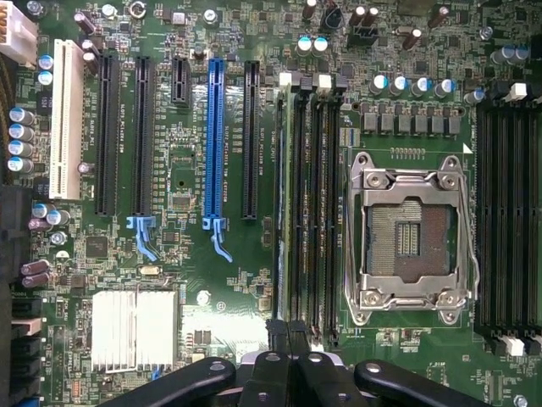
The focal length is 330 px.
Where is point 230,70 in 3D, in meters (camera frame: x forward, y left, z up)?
(0.198, 0.024, 0.081)

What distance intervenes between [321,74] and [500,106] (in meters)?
0.107

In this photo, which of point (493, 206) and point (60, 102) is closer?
point (60, 102)

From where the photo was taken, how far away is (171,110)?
0.195 meters

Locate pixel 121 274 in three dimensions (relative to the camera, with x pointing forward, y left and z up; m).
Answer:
(0.192, 0.086, -0.039)

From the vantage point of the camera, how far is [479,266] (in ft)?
0.659

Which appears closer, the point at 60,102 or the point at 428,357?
the point at 60,102

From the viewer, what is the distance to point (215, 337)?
0.194 metres

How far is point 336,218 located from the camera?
0.197 m

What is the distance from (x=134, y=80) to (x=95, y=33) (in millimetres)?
35

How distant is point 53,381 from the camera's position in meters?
0.188

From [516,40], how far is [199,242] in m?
0.235

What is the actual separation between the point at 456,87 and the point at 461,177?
0.057 meters

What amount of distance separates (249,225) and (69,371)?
133 mm

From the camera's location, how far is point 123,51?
0.193 metres

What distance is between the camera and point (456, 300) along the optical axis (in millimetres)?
198

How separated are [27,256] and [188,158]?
0.105 m

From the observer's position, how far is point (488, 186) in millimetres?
204

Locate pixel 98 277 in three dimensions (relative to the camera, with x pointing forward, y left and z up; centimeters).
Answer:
(19.1, 9.9, -4.0)

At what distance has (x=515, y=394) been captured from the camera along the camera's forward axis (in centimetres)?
20.5
